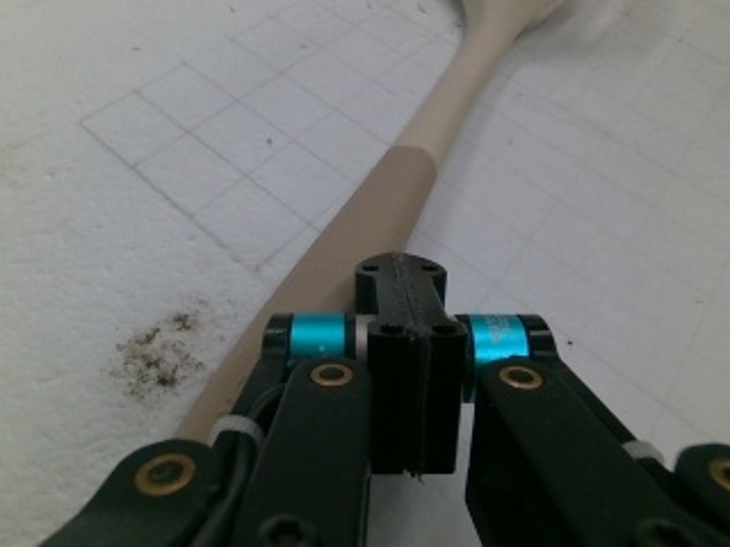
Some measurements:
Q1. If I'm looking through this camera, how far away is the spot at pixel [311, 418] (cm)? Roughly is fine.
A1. 6 cm.

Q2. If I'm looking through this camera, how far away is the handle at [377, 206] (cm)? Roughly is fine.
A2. 13 cm.

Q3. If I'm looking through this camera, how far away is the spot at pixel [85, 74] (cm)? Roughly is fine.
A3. 15 cm.

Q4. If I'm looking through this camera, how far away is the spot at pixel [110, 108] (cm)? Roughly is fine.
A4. 14 cm.

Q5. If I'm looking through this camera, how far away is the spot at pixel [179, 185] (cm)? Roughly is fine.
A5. 13 cm.

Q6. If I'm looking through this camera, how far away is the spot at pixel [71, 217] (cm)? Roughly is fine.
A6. 12 cm.

